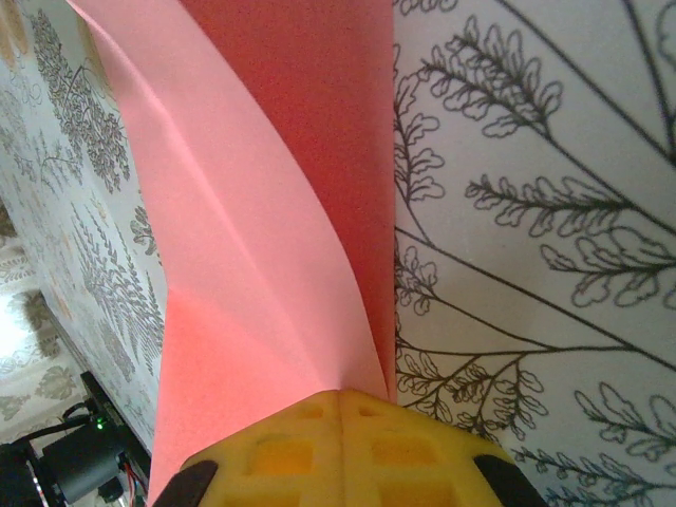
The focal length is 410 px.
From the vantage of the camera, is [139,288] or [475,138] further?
[139,288]

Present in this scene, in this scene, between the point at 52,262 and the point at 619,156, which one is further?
the point at 52,262

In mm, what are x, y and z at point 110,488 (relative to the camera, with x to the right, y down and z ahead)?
(-243, 247, 428)

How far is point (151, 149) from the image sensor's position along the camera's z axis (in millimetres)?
117

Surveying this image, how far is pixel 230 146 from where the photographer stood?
86 mm

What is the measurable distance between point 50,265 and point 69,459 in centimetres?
18.8

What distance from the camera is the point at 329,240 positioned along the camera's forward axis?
0.074 meters

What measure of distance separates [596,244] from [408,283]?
0.028 m

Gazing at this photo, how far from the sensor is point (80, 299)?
33.0 cm

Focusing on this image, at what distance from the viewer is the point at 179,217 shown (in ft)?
0.396

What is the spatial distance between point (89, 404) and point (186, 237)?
1.518 ft

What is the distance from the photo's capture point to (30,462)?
1.258ft

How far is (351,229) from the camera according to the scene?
70 millimetres

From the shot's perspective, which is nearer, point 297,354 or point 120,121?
point 297,354

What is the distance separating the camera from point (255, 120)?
7.6 cm

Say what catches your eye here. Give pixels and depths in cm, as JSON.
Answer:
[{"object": "paper", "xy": [242, 231], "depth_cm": 9.7}]

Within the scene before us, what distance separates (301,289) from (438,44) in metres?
0.054

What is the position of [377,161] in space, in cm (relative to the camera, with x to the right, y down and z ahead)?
(0.5, -1.4, 6.2)
